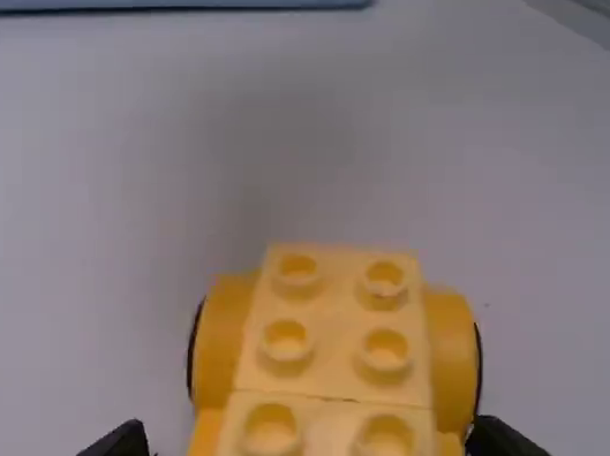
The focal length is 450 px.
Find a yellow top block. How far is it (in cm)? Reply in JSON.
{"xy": [336, 327], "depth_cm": 7.8}
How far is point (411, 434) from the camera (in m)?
0.065
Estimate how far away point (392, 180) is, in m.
0.184
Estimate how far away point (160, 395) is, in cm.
11.2
